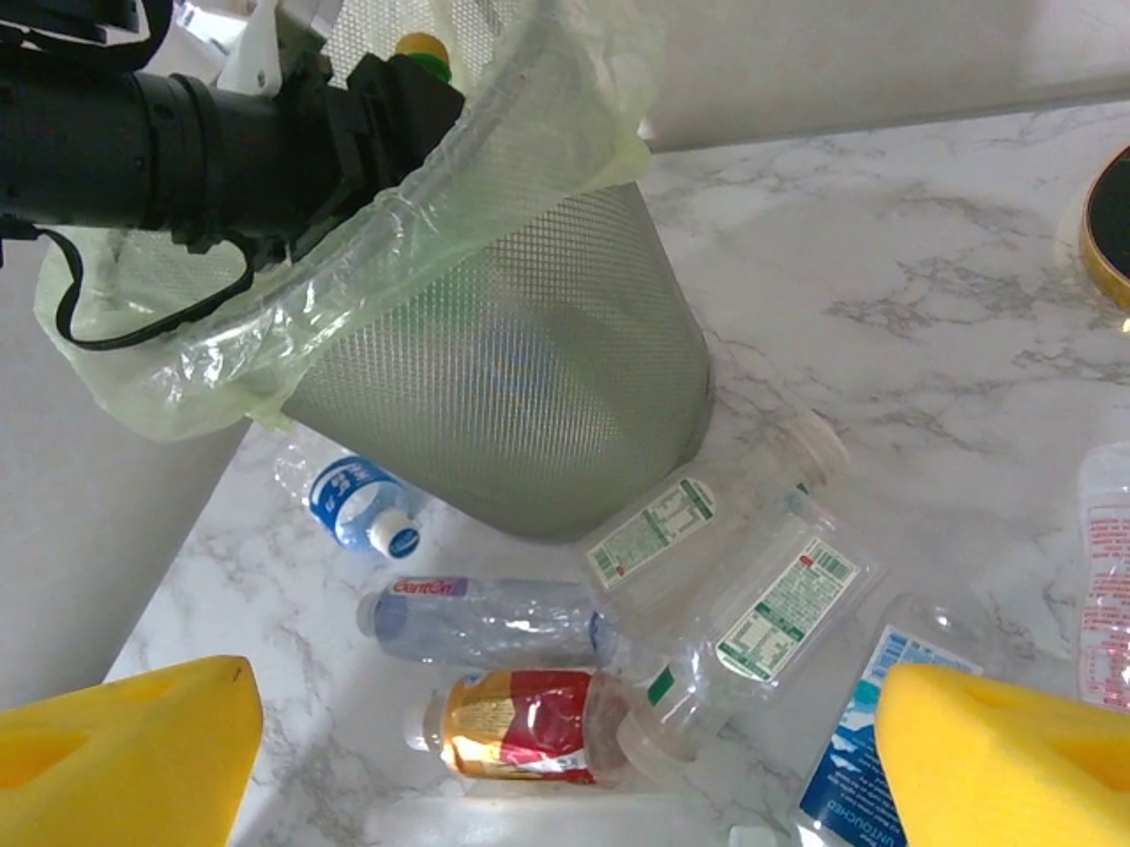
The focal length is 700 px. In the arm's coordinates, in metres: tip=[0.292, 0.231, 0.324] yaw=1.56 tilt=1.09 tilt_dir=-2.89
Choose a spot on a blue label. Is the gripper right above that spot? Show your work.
Blue label: at (850, 802)
Going straight down, the gripper lands at: (871, 844)
Offset right in the picture ≈ 0.002 m
Offset up in the picture ≈ 0.012 m
Picture right, in the arm's axes = (cos(yaw), sin(yaw)) = (cos(1.56), sin(1.56)) = (0.011, 1.000)
Picture up, in the arm's axes = (-sin(yaw), cos(yaw)) = (-1.000, 0.011)
Move = offset right × picture right + offset up × picture up = 0.002 × (0.011, 1.000) + 0.012 × (-1.000, 0.011) = (-0.012, 0.002) m
New position = tip + move = (0.292, 0.231) + (-0.012, 0.002) = (0.280, 0.233) m
Distance to move = √((-0.012)² + 0.002²) = 0.012 m
Lined up (within 0.02 m)? 0.012 < 0.02, so yes
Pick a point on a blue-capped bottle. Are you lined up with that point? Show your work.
Blue-capped bottle: at (355, 498)
Going straight down, the gripper lands at: (871, 844)
Offset right in the picture ≈ -0.297 m
Offset up in the picture ≈ 0.221 m
Picture right, in the arm's axes = (cos(yaw), sin(yaw)) = (cos(1.56), sin(1.56)) = (0.011, 1.000)
Picture up, in the arm's axes = (-sin(yaw), cos(yaw)) = (-1.000, 0.011)
Move = offset right × picture right + offset up × picture up = -0.297 × (0.011, 1.000) + 0.221 × (-1.000, 0.011) = (-0.224, -0.295) m
New position = tip + move = (0.292, 0.231) + (-0.224, -0.295) = (0.068, -0.064) m
Distance to move = √((-0.224)² + (-0.295)²) = 0.370 m
Lined up (within 0.02 m)? 0.370 ≥ 0.02, so no
